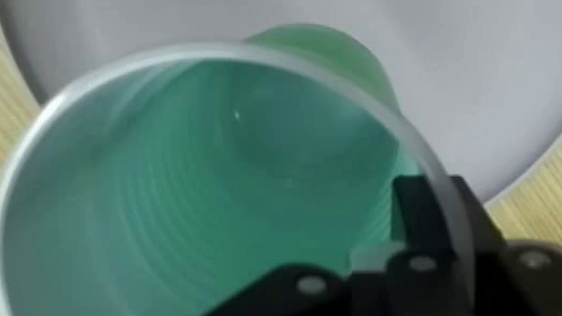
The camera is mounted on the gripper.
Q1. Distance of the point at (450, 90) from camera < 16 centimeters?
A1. no

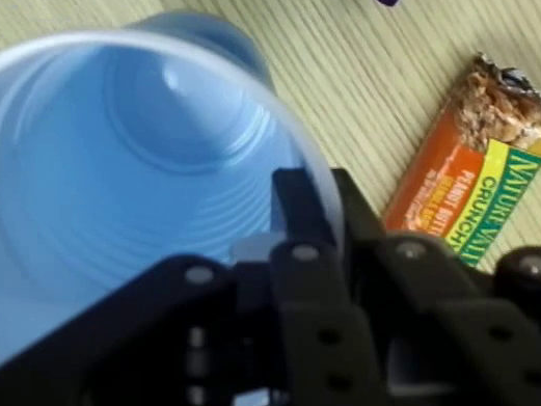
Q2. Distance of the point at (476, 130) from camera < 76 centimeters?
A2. yes

